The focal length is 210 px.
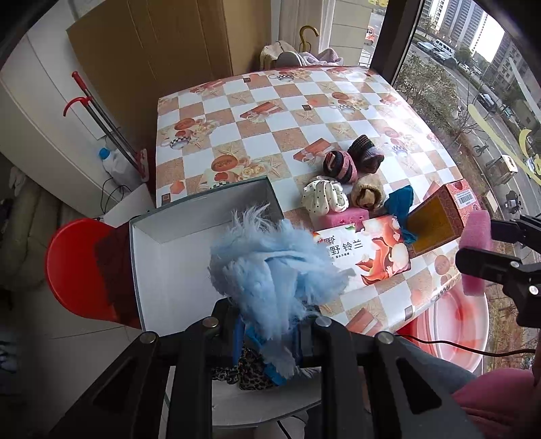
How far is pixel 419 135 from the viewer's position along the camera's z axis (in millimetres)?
430

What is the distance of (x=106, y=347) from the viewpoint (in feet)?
2.490

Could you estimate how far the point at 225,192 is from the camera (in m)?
0.270

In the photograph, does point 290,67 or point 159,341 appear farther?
point 290,67

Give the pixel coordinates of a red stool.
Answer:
[80, 266]

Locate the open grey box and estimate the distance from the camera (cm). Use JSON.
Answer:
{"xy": [168, 256], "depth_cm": 32.6}

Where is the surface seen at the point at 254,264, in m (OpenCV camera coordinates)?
(-0.004, 0.015, 0.086)

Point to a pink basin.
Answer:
(453,324)

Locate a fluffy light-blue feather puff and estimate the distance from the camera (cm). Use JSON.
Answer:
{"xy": [274, 266], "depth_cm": 8.6}

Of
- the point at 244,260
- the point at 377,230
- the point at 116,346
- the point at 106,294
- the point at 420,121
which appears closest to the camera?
the point at 244,260

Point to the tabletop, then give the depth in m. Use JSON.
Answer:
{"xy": [270, 111], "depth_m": 0.442}

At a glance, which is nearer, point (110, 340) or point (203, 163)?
point (203, 163)

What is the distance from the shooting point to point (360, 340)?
68mm

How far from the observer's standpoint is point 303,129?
42.1 centimetres

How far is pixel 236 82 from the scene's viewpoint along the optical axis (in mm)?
484

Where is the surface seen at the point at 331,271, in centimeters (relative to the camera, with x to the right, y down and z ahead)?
(3.0, 1.9, 9.0)

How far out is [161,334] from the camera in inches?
9.02

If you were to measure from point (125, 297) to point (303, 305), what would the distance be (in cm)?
68.0

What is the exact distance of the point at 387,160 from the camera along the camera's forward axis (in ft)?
1.295

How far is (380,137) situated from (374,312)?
1.313 feet

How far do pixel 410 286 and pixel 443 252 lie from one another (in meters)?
0.130

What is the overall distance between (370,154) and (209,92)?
45.4 cm
